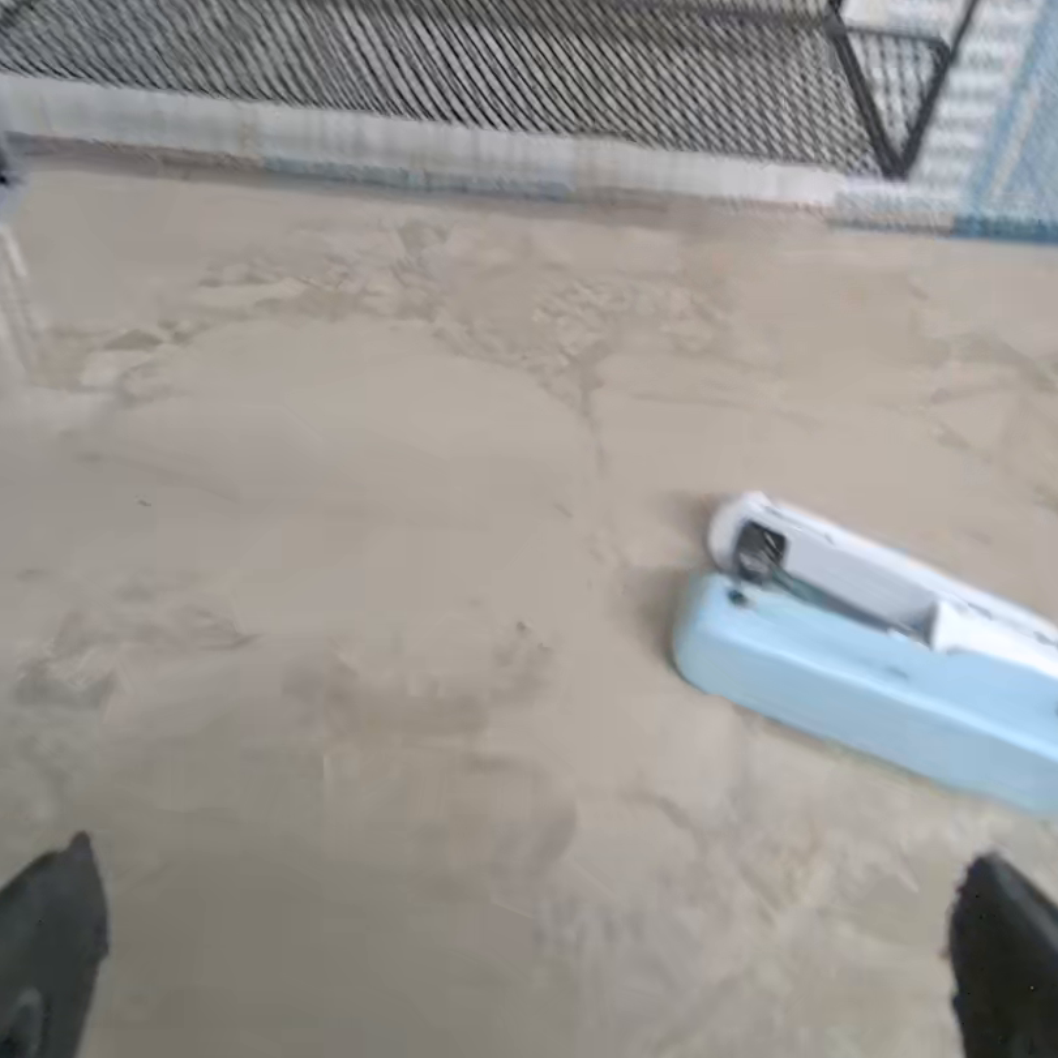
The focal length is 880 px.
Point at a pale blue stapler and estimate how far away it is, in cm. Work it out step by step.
Position in the image: (830, 632)
Endpoints: (869, 752), (943, 575)
Size in the image = sqrt((943 - 869)^2 + (752 - 575)^2) = 192 px
Actual size ≈ 4.8 cm
Depth = focal length * actual size / size in the image = 880 * 4.8 / 192 = 22.0 cm
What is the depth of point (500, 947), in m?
0.19
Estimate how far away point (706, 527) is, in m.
0.28
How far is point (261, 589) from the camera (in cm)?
25.1
